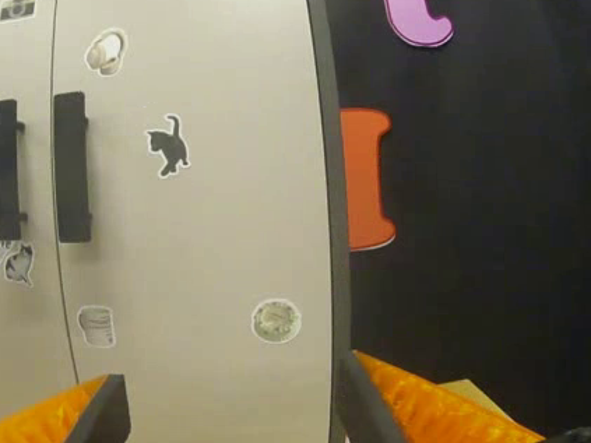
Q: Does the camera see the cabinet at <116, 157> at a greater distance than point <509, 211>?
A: no
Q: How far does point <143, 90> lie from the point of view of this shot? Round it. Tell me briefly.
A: Close to 38 cm.
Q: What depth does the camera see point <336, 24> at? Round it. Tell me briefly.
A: It's 88 cm away.
